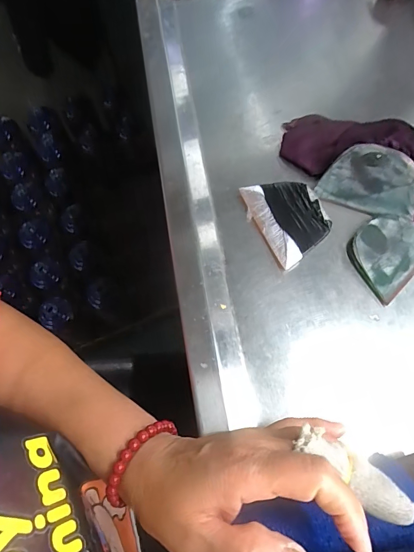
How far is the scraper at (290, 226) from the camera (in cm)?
33.7
